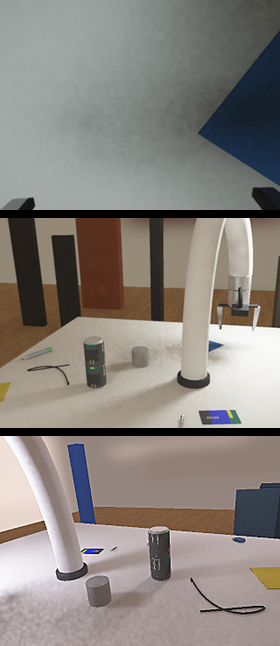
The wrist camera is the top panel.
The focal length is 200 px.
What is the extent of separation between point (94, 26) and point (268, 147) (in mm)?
144

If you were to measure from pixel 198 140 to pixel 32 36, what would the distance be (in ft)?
0.421

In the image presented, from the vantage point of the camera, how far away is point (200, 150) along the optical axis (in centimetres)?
14.7

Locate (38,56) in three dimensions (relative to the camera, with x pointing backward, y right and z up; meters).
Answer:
(-0.128, -0.063, 0.030)

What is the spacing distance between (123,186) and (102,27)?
0.372ft

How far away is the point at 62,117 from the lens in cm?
13.9

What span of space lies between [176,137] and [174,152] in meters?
0.012

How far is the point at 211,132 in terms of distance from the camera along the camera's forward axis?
0.460ft

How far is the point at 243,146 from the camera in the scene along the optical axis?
14.3cm

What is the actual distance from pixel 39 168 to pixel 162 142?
0.092 metres

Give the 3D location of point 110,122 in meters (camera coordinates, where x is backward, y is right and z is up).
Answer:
(-0.141, -0.021, -0.012)

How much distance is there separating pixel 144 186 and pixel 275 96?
0.112m

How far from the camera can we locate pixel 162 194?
15.7 cm

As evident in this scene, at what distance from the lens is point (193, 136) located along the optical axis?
0.144 m

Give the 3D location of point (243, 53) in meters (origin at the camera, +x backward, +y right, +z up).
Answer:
(-0.128, 0.066, 0.033)

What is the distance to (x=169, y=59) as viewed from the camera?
12.9 cm

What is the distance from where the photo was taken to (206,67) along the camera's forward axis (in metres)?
0.130

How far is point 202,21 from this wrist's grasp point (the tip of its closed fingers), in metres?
0.103

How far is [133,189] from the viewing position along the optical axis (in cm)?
15.6
